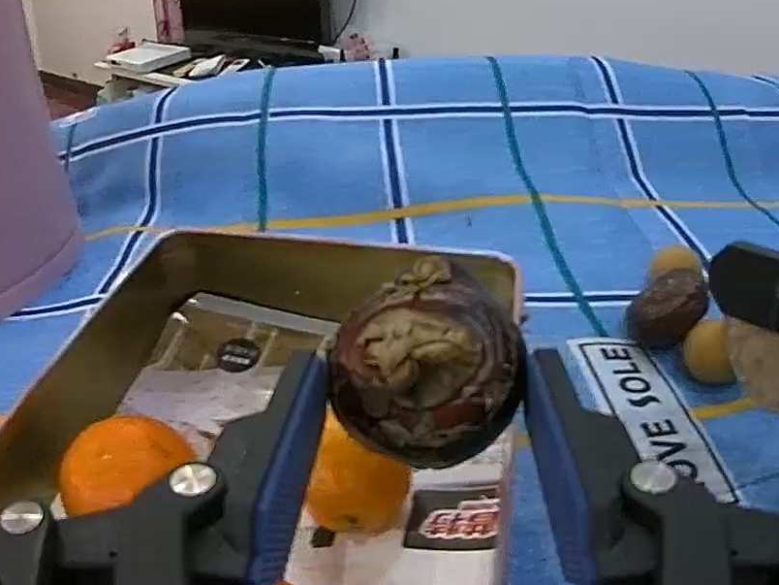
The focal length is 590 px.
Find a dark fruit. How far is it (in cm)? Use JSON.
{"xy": [427, 365], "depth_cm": 11.2}
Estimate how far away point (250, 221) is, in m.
0.33
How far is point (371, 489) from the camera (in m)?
0.15
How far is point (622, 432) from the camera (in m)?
0.09
